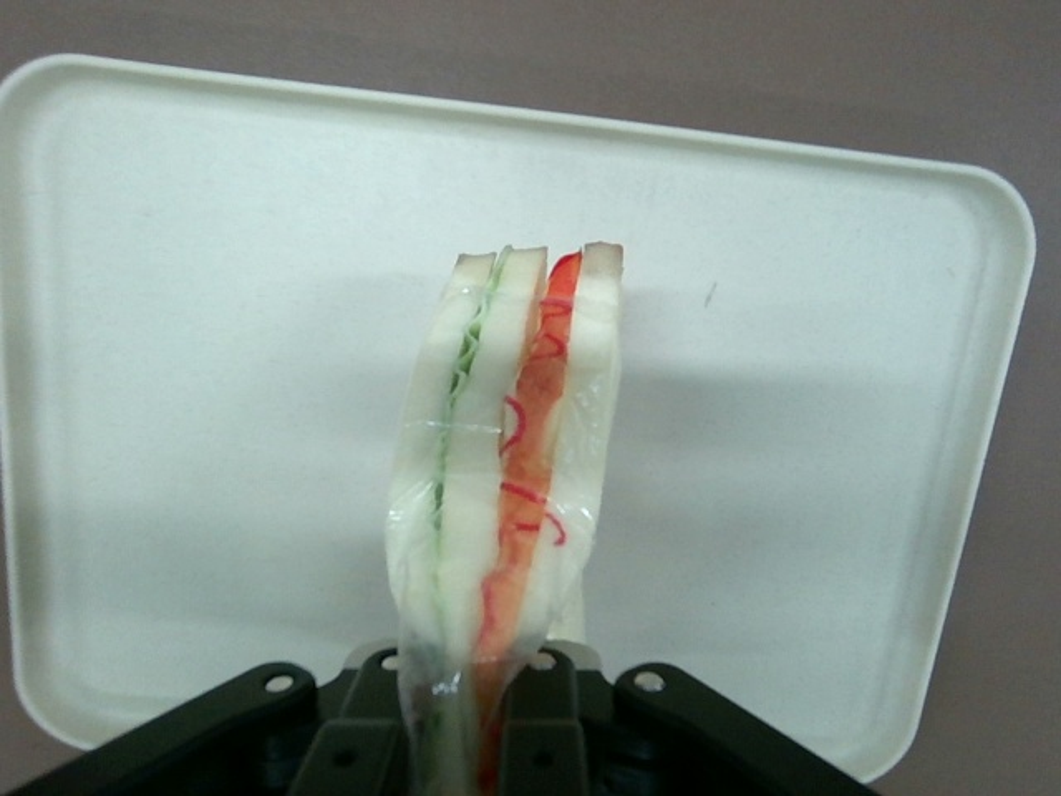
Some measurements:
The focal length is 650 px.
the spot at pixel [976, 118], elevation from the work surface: 0.0 cm
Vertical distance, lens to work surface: 25.2 cm
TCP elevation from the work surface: 10.2 cm
